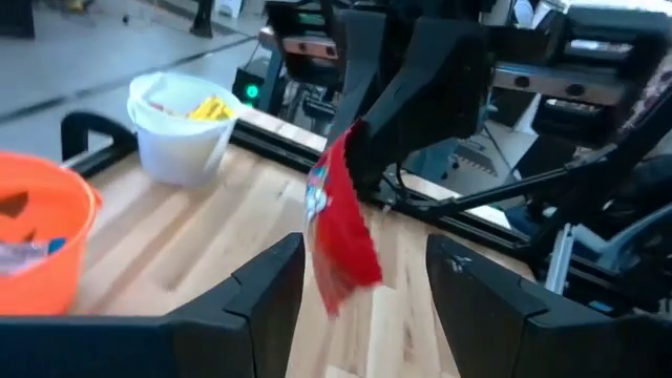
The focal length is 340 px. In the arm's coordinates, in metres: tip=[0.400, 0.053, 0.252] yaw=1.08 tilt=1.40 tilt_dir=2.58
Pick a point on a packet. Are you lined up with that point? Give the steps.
Packet: at (339, 226)
Going straight down, the gripper lands at: (369, 251)
Gap right in the image: about -0.011 m
Gap up in the image: about 0.002 m
Image right, in the arm's axes = (cos(yaw), sin(yaw)) = (cos(1.08), sin(1.08)) = (0.471, 0.882)
Image up, in the arm's axes = (-sin(yaw), cos(yaw)) = (-0.882, 0.471)
Move = gap right * image right + gap up * image up = -0.011 * (0.471, 0.882) + 0.002 * (-0.882, 0.471) = (-0.007, -0.009) m
Target = tip + move = (0.400, 0.053) + (-0.007, -0.009) = (0.393, 0.044) m
Distance to move = sqrt((-0.007)^2 + (-0.009)^2) = 0.011 m
Lined up (within 0.02 m)? 0.011 < 0.02, so yes
